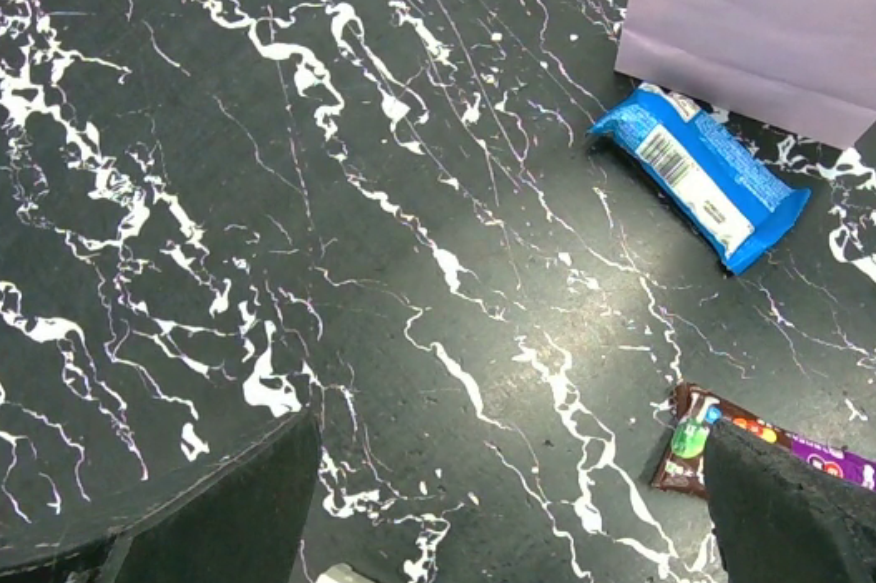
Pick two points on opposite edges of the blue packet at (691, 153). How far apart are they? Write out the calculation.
True size ≈ 11.5 cm
Edge pixels: (632, 95), (778, 238)
Apparent size = √((778 - 632)² + (238 - 95)²) = 204 px
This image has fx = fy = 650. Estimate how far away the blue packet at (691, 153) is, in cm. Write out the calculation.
Depth = focal length · true size / apparent size = 650 · 11.5 / 204 = 36.6 cm
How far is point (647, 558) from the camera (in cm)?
35.1
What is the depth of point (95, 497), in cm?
36.4
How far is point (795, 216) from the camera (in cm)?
36.7
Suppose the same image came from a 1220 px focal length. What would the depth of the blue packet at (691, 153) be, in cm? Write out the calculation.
Depth = focal length · true size / apparent size = 1220 · 11.5 / 204 = 68.8 cm
